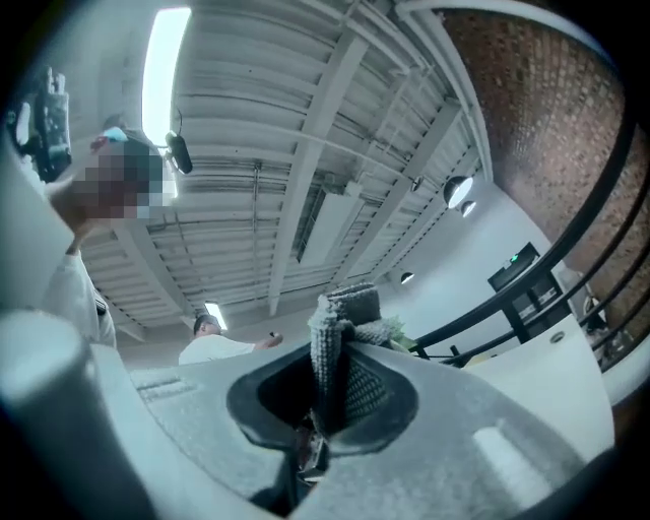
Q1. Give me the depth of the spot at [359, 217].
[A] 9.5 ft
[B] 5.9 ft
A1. A

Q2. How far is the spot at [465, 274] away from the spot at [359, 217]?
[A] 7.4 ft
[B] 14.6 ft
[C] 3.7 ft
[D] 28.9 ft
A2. B

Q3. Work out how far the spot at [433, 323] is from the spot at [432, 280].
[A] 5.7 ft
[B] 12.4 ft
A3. A

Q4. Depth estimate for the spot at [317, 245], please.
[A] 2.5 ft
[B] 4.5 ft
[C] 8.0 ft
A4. C

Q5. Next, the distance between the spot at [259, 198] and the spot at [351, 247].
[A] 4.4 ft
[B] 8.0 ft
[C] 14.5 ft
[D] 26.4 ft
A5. B

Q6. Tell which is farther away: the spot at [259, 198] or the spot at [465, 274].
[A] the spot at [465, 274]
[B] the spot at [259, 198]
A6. A

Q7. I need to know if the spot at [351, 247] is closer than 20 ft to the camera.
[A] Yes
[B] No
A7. A

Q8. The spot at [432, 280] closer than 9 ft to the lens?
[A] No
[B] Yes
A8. A

